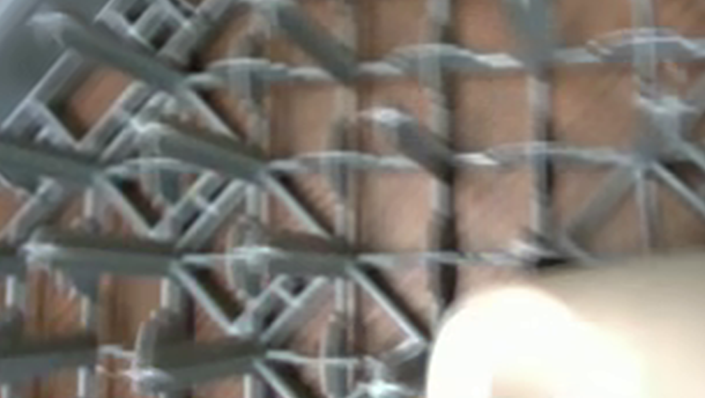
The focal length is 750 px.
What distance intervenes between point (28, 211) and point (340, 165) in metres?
0.143

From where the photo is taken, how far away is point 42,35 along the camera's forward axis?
314 mm

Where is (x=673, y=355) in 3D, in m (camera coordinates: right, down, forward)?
(0.079, 0.038, 0.177)

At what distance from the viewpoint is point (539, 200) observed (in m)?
0.276

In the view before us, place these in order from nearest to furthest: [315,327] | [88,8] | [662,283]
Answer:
[662,283]
[315,327]
[88,8]

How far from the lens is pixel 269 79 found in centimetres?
31.3

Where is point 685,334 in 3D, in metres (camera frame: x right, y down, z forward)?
(0.083, 0.034, 0.179)

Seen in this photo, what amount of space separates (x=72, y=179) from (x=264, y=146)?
79 mm

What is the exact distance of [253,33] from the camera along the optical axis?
316 mm

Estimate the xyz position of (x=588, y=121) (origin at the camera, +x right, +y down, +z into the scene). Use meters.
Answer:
(0.089, -0.029, 0.275)

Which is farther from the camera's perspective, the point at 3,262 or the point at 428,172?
the point at 3,262

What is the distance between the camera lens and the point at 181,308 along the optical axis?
1.025 ft

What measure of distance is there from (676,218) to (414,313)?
10.2 centimetres

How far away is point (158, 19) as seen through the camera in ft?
1.071

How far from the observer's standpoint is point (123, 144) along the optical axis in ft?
1.062

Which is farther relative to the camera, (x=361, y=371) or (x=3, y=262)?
(x=3, y=262)

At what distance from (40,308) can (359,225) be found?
146 mm

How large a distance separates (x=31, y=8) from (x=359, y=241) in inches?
6.11

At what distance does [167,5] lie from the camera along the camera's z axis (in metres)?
0.326

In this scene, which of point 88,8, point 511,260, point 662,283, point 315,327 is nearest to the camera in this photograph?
point 662,283

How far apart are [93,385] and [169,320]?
0.046 metres

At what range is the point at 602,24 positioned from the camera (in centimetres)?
27.8
